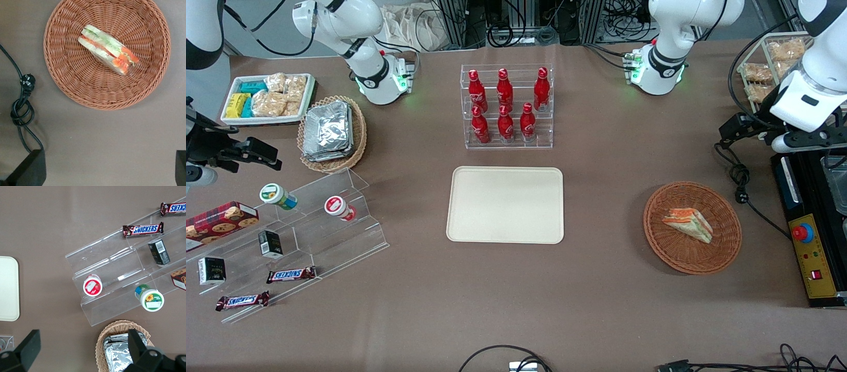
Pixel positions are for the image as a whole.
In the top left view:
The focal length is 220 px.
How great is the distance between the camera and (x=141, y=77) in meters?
0.541

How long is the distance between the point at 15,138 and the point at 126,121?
310 millimetres

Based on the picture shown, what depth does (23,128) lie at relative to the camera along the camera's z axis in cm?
64.4

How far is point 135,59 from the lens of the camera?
0.485m

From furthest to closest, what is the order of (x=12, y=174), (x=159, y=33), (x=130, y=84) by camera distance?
(x=130, y=84) → (x=159, y=33) → (x=12, y=174)

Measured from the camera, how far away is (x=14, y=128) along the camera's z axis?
0.648 metres

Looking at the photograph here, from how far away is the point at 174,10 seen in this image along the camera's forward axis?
1.687 feet

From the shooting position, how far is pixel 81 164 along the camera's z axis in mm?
638

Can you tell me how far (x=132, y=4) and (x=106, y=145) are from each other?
0.374m

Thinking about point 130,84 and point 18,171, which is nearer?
point 18,171

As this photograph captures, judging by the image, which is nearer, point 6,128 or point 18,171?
point 18,171

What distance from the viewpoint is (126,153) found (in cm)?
61.0

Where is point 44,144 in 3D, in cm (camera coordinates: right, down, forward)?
(-13.0, 14.1, 64.4)

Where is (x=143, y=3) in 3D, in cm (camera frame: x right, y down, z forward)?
(11.3, -20.0, 47.2)

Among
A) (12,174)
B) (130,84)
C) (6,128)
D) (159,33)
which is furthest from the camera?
(6,128)

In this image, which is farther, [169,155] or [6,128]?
[6,128]

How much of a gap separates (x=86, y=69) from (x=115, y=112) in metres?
0.137

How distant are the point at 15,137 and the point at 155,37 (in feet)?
1.512

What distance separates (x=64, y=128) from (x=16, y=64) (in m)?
0.209

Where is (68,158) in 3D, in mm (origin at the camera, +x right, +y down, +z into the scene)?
(-66, 182, 641)

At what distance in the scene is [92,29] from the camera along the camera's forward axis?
509 millimetres

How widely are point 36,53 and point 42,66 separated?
1.40 inches

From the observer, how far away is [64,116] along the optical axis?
0.617m
